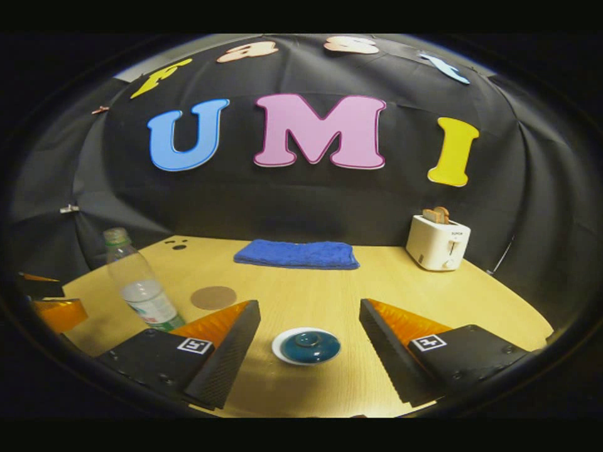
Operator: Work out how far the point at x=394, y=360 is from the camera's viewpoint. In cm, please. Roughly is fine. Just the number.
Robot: 6
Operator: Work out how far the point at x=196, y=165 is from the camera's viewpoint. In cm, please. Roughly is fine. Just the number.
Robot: 53
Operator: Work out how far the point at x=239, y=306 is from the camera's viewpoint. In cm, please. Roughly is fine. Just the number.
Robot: 13
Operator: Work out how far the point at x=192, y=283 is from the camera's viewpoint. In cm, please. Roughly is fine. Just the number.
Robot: 38
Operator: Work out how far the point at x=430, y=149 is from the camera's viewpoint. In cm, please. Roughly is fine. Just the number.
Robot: 43
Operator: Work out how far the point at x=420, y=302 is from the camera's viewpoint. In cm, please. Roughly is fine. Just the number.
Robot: 31
